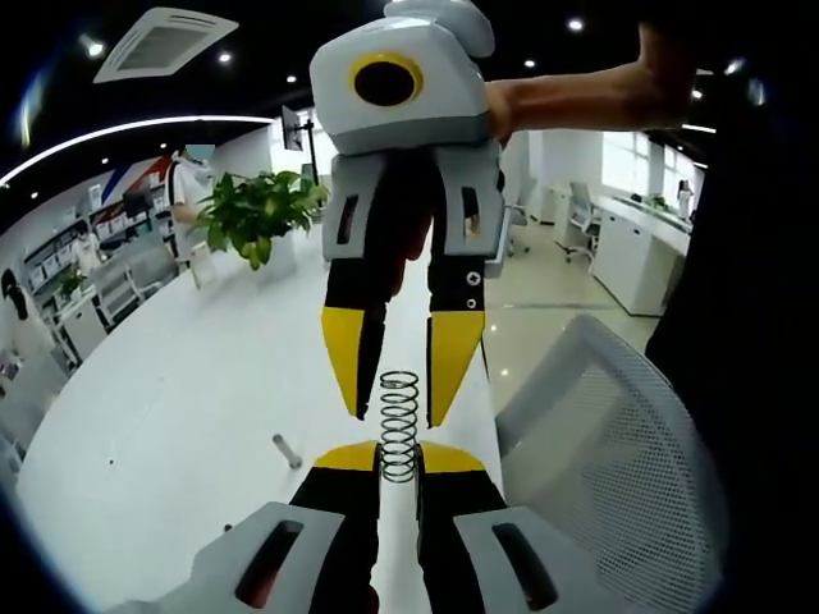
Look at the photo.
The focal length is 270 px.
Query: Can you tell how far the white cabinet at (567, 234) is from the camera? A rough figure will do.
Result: About 2751 millimeters.
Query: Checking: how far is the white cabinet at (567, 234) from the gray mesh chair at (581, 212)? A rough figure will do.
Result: Somewhere around 388 millimeters.
